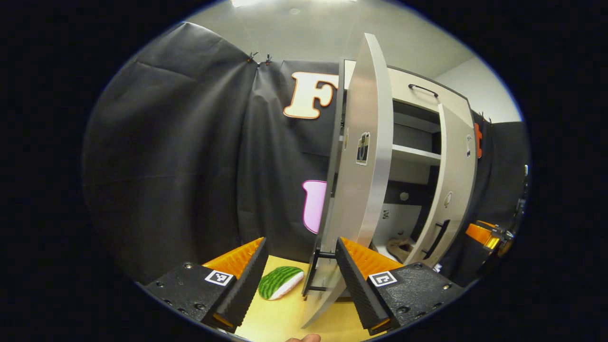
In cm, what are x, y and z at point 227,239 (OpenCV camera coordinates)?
(-40.6, 38.7, 65.6)

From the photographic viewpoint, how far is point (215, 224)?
581 millimetres

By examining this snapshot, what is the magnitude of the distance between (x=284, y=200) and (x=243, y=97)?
2.116ft

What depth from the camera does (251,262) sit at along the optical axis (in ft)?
0.287

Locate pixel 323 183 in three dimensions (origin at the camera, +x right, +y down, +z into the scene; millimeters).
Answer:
(89, 48, 712)

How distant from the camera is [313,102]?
668mm

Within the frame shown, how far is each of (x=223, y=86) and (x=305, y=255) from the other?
3.541 ft

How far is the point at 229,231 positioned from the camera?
68.0 cm

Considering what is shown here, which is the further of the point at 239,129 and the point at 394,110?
the point at 239,129

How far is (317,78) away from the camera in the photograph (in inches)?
25.59

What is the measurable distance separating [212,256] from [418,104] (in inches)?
42.19

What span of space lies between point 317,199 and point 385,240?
1.439 ft

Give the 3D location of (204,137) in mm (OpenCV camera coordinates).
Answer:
(-398, -162, 490)

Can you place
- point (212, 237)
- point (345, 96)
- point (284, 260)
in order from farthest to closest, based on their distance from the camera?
point (284, 260) > point (212, 237) > point (345, 96)

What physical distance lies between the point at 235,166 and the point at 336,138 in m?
0.541

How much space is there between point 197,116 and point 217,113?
0.107 meters

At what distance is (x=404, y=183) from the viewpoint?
1.975ft

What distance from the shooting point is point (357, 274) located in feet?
0.237

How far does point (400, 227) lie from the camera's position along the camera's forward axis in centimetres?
61.8

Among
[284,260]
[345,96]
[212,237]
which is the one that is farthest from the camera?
[284,260]

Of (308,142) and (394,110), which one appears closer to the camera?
(394,110)

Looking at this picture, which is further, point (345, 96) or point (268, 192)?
point (268, 192)

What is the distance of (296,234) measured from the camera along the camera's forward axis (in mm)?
757
